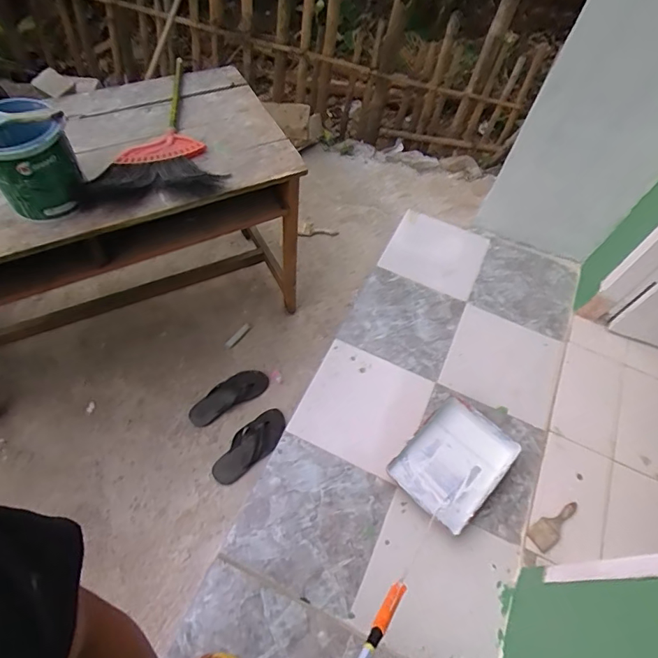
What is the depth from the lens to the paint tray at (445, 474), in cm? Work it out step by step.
Edges: (490, 420), (419, 507)
Real size parallel to the image plane ≈ 35.8 cm
Size in the image = √((490 - 419)² + (507 - 420)²) = 112 px
Focal length ≈ 440 px
Distance from the camera = focal length × real size / size in the image = 440 × 35.8 / 112 = 140.6 cm
